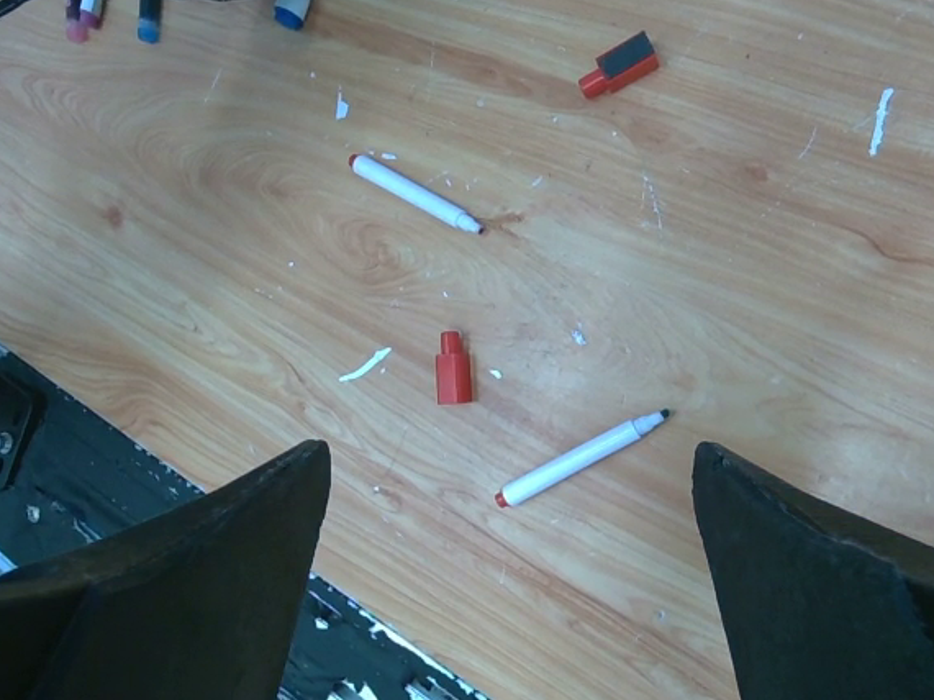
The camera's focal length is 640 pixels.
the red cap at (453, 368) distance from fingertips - 14.8 cm.
